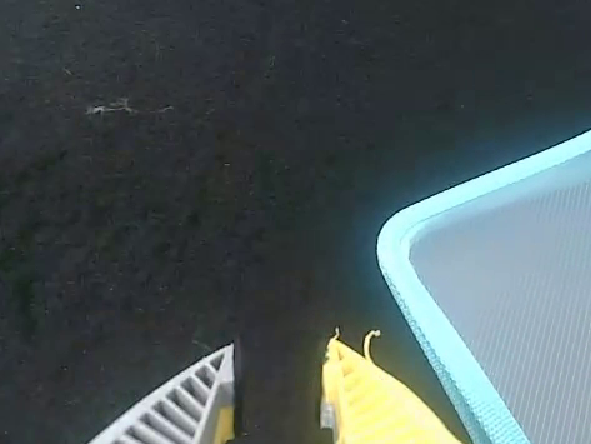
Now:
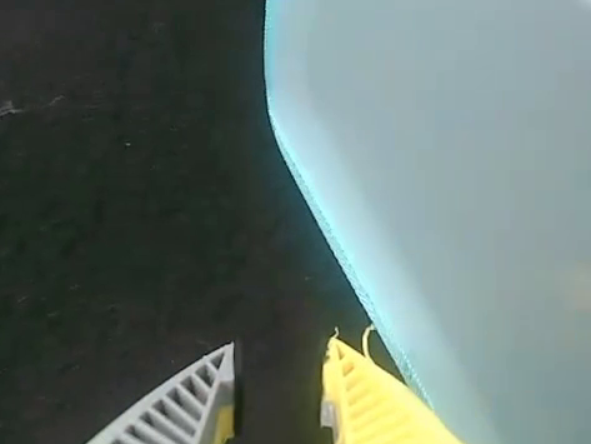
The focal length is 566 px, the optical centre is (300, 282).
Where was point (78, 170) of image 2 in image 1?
[179, 179]
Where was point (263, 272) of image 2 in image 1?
[334, 312]
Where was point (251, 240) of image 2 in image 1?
[328, 280]
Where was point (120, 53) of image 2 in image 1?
[234, 75]
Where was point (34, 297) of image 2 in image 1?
[122, 289]
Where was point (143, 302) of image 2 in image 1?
[220, 316]
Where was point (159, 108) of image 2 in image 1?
[262, 135]
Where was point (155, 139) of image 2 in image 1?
[254, 165]
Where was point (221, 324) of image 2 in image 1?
[289, 353]
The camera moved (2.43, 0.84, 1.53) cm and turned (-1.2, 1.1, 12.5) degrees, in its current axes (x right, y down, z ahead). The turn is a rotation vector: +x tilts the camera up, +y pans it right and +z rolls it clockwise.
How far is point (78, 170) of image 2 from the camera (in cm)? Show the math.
In image 1: (179, 179)
Lens distortion: small
Corrected for the turn = (179, 179) rotated by (1.2, -1.1, -12.5) degrees = (146, 196)
Parallax in x = 146 − 78 = 68 px
Pixels from centre = 146 − 300 = -154 px
Depth = (focal length × move right − pixels from centre × move ahead) ÷ parallax = (566 × 2.43 − (-154) × 1.53) ÷ 68 = (1375.38 − (-235.62)) ÷ 68 = 1611 ÷ 68 = 23.7 cm
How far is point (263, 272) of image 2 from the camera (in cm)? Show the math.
In image 1: (334, 312)
Lens distortion: small
Corrected for the turn = (334, 312) rotated by (1.2, -1.1, -12.5) degrees = (328, 293)
Parallax in x = 328 − 263 = 65 px
Pixels from centre = 328 − 300 = 28 px
Depth = (focal length × move right − pixels from centre × move ahead) ÷ parallax = (566 × 2.43 − 28 × 1.53) ÷ 65 = (1375.38 − 42.84) ÷ 65 = 1332.54 ÷ 65 = 20.5 cm
